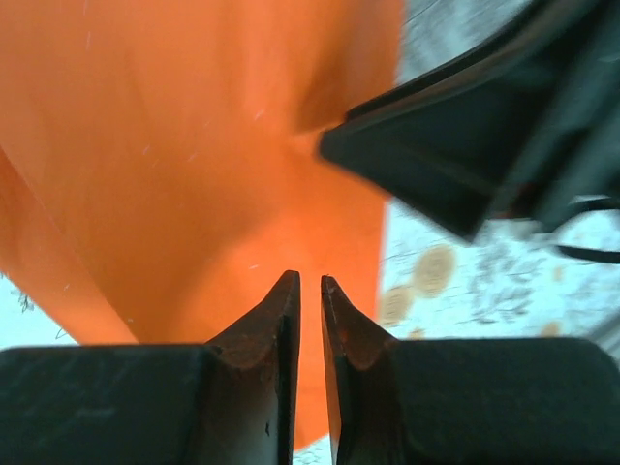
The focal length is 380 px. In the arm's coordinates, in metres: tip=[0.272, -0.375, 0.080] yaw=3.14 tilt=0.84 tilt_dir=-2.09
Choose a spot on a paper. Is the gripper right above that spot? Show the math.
Paper: at (194, 174)
Spot straight below the gripper: (258, 254)
Error right in the picture ≈ -0.031 m
Error up in the picture ≈ 0.042 m
Picture right, in the arm's axes = (cos(yaw), sin(yaw)) = (cos(3.14), sin(3.14)) = (-1.000, 0.002)
Picture up, in the arm's axes = (-sin(yaw), cos(yaw)) = (-0.002, -1.000)
Move = error right · picture right + error up · picture up = -0.031 · (-1.000, 0.002) + 0.042 · (-0.002, -1.000) = (0.031, -0.042) m
Target = tip + move = (0.272, -0.375) + (0.031, -0.042) = (0.303, -0.417) m
Length of the move = √(0.031² + (-0.042)²) = 0.052 m
Lined up (within 0.02 m)? 0.052 ≥ 0.02, so no
